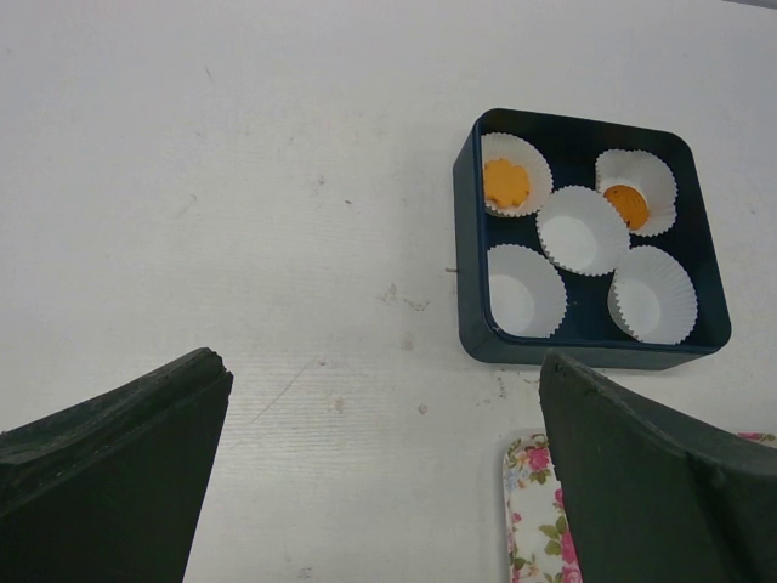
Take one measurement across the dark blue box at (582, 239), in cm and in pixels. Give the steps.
True size ≈ 19.5 cm
Opposite edges: (455, 239), (710, 239)
Apparent size = 710 - 455 = 255 px
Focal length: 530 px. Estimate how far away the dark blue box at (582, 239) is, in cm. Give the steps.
Depth = focal length · true size / apparent size = 530 · 19.5 / 255 = 40.5 cm
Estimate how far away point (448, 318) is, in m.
0.394
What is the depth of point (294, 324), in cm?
37.0
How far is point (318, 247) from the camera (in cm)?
39.4
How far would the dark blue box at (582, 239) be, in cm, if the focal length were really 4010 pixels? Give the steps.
Depth = focal length · true size / apparent size = 4010 · 19.5 / 255 = 306.6 cm
